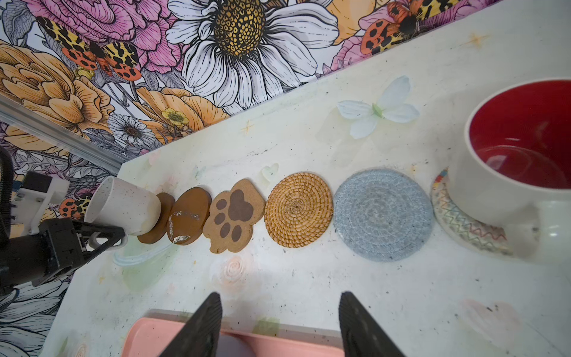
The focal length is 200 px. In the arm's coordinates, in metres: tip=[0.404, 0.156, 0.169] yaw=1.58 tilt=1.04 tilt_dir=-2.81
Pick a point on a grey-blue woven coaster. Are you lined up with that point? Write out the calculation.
Grey-blue woven coaster: pixel (383, 217)
Going straight down, the gripper lands at: (346, 303)
Error right in the image ≈ 0.056 m
Error up in the image ≈ 0.080 m
Image right, in the arm's axes = (cos(yaw), sin(yaw)) = (cos(1.58), sin(1.58)) = (-0.009, 1.000)
Image up, in the arm's axes = (-sin(yaw), cos(yaw)) = (-1.000, -0.009)
Move = error right × image right + error up × image up = 0.056 × (-0.009, 1.000) + 0.080 × (-1.000, -0.009) = (-0.081, 0.055) m
Target = tip + move = (0.404, 0.156) + (-0.081, 0.055) = (0.323, 0.211) m
Distance to move = √((-0.081)² + 0.055²) = 0.098 m
Lined up (within 0.02 m)? 0.098 ≥ 0.02, so no
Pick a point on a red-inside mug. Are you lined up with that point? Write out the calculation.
Red-inside mug: pixel (498, 179)
Going straight down, the gripper lands at: (346, 303)
Error right in the image ≈ 0.127 m
Error up in the image ≈ 0.067 m
Image right, in the arm's axes = (cos(yaw), sin(yaw)) = (cos(1.58), sin(1.58)) = (-0.009, 1.000)
Image up, in the arm's axes = (-sin(yaw), cos(yaw)) = (-1.000, -0.009)
Move = error right × image right + error up × image up = 0.127 × (-0.009, 1.000) + 0.067 × (-1.000, -0.009) = (-0.068, 0.126) m
Target = tip + move = (0.404, 0.156) + (-0.068, 0.126) = (0.336, 0.282) m
Distance to move = √((-0.068)² + 0.126²) = 0.143 m
Lined up (within 0.02 m)? 0.143 ≥ 0.02, so no
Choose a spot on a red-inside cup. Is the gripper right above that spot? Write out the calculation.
Red-inside cup: pixel (504, 148)
Going straight down, the gripper lands at: (346, 303)
Error right in the image ≈ 0.168 m
Error up in the image ≈ 0.118 m
Image right, in the arm's axes = (cos(yaw), sin(yaw)) = (cos(1.58), sin(1.58)) = (-0.009, 1.000)
Image up, in the arm's axes = (-sin(yaw), cos(yaw)) = (-1.000, -0.009)
Move = error right × image right + error up × image up = 0.168 × (-0.009, 1.000) + 0.118 × (-1.000, -0.009) = (-0.120, 0.167) m
Target = tip + move = (0.404, 0.156) + (-0.120, 0.167) = (0.284, 0.323) m
Distance to move = √((-0.120)² + 0.167²) = 0.206 m
Lined up (within 0.02 m)? 0.206 ≥ 0.02, so no
